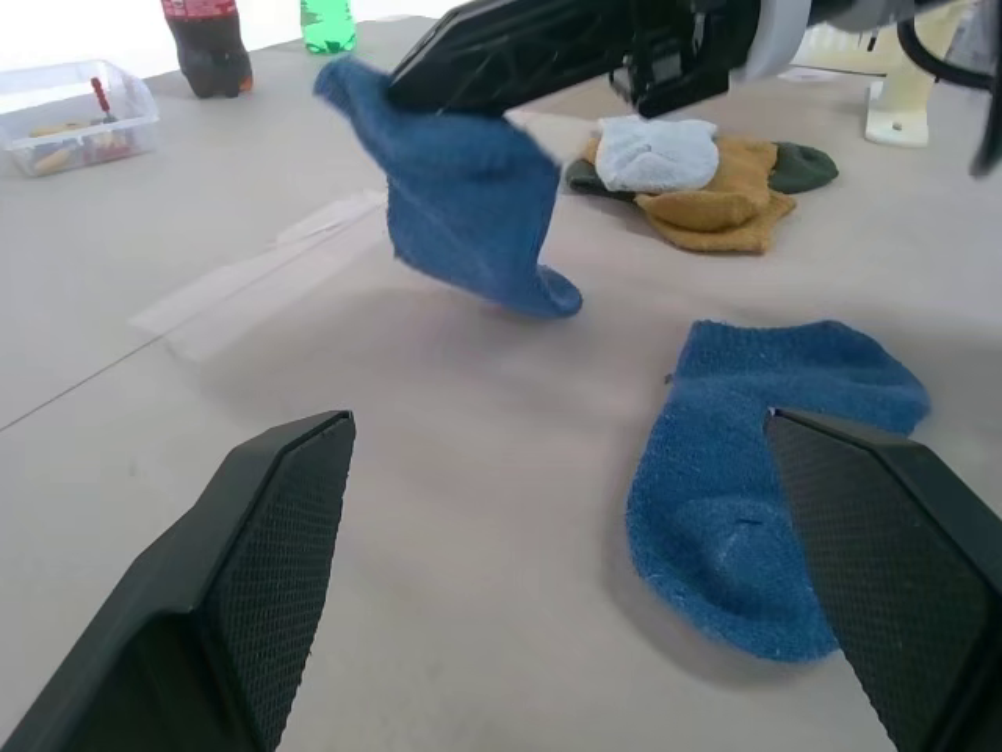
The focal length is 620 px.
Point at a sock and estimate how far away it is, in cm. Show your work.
Position in the image: (805, 168)
Endpoints: (776, 166), (834, 176)
Size in pixels = √((834 − 776)² + (176 − 166)²) = 59 px
Real size ≈ 3.8 cm
Distance = focal length × real size / size in pixels = 620 × 3.8 / 59 = 39.9 cm
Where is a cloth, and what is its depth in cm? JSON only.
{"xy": [472, 180], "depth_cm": 20.3}
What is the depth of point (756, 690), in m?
0.156
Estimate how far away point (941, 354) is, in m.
0.262
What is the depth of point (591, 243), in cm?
34.1
